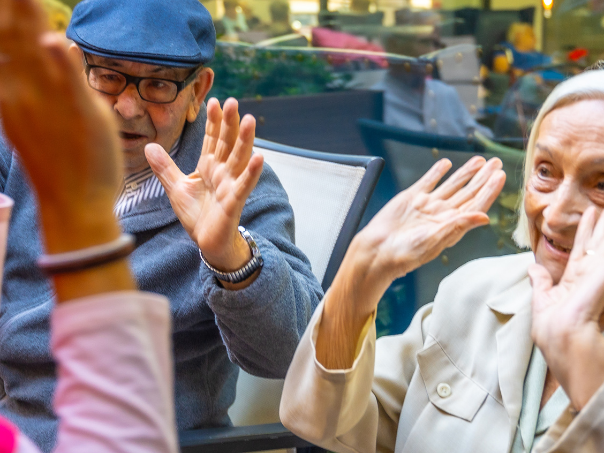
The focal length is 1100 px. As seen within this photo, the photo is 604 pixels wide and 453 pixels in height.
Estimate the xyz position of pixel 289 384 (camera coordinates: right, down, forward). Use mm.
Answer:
(-19, 233, 1609)

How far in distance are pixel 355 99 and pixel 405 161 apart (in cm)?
26

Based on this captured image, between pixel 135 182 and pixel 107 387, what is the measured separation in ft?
4.72

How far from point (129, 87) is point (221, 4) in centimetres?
136

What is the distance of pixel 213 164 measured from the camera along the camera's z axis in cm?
185

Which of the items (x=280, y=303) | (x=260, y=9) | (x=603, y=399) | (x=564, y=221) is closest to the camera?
(x=603, y=399)

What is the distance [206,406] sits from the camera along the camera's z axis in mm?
2129

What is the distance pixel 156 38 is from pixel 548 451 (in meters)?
1.29

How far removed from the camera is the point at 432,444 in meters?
1.56

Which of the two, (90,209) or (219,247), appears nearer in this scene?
(90,209)

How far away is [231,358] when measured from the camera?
2044 millimetres

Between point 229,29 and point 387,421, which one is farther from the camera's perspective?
point 229,29

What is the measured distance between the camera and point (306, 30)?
319 cm

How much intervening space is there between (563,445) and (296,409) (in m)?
0.55

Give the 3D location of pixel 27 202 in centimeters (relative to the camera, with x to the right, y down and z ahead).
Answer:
(-56, -5, 224)

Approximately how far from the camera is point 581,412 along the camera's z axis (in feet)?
3.72

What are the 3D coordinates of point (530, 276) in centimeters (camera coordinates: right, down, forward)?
(29, 6, 142)

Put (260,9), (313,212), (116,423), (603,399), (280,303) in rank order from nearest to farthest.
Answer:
1. (116,423)
2. (603,399)
3. (280,303)
4. (313,212)
5. (260,9)

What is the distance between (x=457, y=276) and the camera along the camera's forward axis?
68.1 inches

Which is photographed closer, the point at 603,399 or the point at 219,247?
the point at 603,399

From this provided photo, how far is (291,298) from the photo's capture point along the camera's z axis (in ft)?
6.41

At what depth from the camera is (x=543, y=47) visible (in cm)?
245

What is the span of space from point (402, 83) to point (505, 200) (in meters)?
0.47
